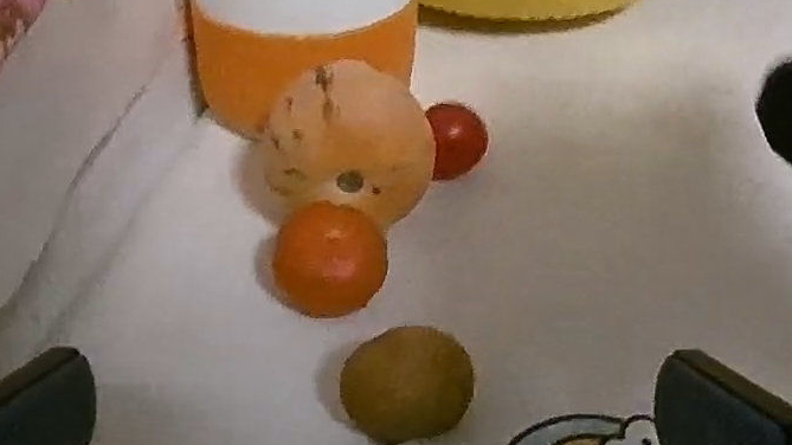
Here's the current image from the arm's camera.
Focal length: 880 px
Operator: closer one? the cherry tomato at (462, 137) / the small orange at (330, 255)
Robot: The small orange
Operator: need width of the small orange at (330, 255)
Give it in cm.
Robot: 3.0 cm
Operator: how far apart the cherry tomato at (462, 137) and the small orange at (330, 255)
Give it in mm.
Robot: 76 mm
